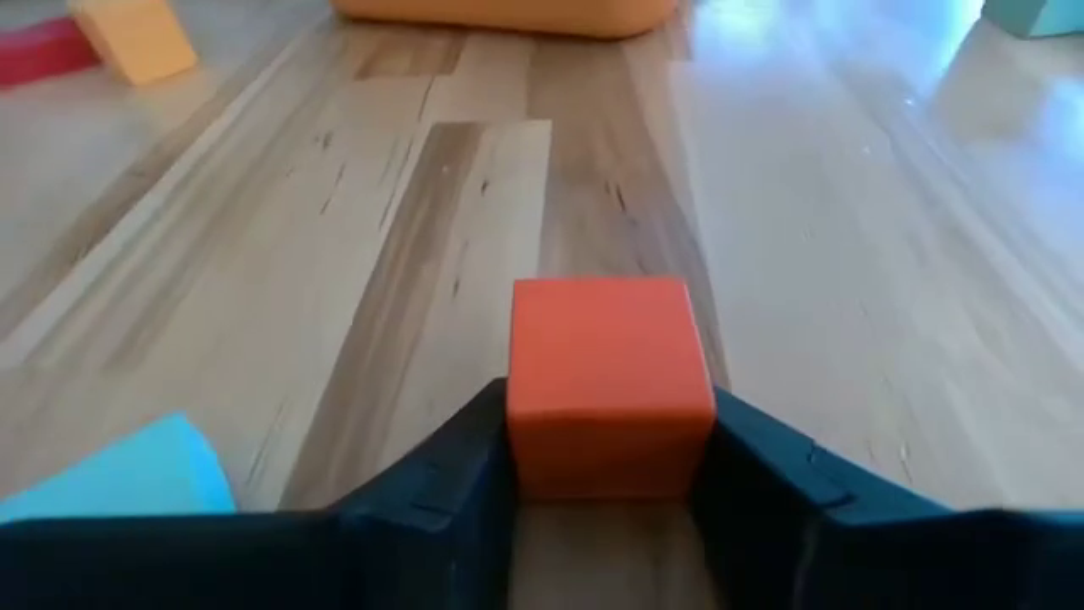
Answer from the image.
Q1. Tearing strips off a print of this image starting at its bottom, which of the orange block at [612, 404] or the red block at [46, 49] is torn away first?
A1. the orange block

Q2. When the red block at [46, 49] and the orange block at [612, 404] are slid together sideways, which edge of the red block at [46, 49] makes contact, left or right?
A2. right

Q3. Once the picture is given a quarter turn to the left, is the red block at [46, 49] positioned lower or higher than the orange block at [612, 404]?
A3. lower

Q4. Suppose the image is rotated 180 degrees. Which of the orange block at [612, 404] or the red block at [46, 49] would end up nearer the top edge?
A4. the orange block

